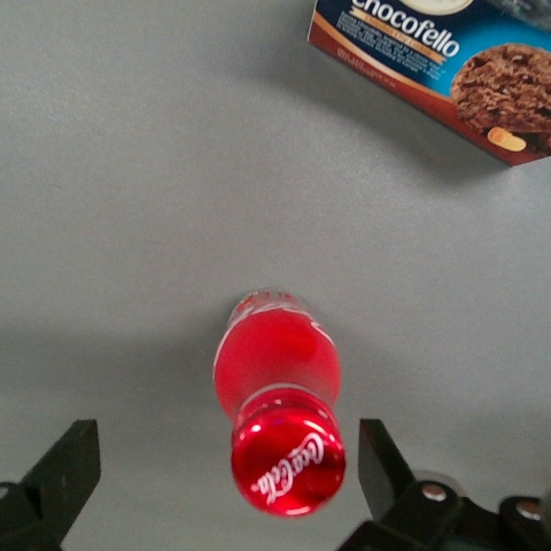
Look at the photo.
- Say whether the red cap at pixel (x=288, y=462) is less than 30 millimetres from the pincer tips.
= no
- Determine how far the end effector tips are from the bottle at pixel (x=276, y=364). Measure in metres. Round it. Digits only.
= 0.03
